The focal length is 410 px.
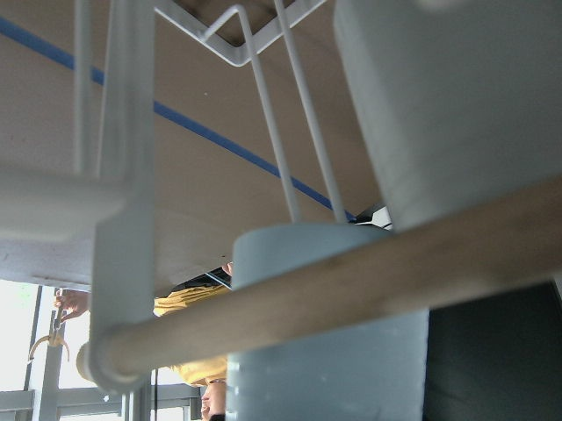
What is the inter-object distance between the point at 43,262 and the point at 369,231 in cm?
49.0

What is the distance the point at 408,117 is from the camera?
96 mm

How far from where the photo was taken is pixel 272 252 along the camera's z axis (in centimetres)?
10.5

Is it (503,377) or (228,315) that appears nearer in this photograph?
(228,315)

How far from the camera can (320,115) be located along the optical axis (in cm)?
29.4

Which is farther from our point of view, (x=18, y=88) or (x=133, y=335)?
(x=18, y=88)

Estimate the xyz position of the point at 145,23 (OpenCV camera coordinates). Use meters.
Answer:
(-0.059, -0.080, 0.174)

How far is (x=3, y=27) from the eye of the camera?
203 millimetres

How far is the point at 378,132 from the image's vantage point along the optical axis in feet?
0.352

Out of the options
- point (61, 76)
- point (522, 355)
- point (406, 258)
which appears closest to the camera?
point (406, 258)

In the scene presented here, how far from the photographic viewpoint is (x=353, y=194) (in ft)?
1.353

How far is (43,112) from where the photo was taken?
260mm

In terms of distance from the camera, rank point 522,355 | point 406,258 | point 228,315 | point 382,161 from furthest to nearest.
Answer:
point 522,355 → point 382,161 → point 228,315 → point 406,258

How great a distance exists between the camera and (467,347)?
439 mm

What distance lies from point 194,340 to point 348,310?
38mm

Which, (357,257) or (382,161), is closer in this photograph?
(357,257)

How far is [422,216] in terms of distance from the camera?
9.0 cm

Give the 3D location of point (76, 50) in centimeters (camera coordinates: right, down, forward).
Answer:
(-10.9, -8.5, 21.6)

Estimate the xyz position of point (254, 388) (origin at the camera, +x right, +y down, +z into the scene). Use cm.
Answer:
(-0.7, 4.4, 10.0)

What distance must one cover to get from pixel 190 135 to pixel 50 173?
8.41 inches

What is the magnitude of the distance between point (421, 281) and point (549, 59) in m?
0.058

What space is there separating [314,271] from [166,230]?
38.8 cm

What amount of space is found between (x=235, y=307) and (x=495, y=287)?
0.154 feet
